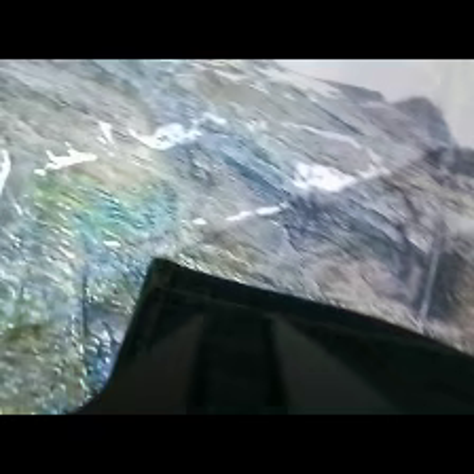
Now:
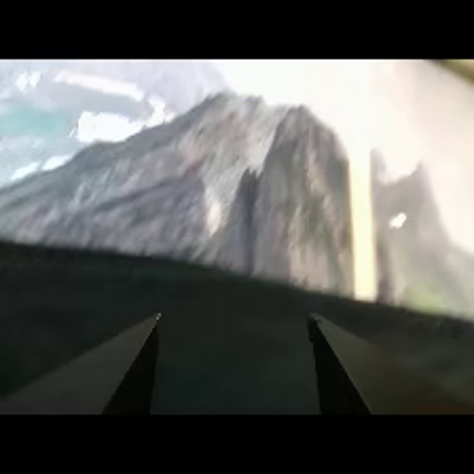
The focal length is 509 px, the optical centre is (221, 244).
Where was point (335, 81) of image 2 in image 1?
out of view
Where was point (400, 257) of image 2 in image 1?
out of view
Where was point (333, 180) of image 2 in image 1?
out of view
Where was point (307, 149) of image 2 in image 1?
out of view
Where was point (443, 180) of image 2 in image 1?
out of view
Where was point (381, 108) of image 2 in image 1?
out of view
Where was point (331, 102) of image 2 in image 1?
out of view
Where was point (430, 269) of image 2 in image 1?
out of view
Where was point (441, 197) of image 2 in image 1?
out of view
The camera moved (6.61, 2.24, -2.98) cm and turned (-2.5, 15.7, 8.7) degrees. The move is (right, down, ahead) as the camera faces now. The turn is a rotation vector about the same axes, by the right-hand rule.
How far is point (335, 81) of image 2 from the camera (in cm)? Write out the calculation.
In image 1: out of view, so can't triangulate
Estimated depth ≈ 72.8 cm
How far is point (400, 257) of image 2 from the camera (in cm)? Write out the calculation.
In image 1: out of view, so can't triangulate
Estimated depth ≈ 69.2 cm
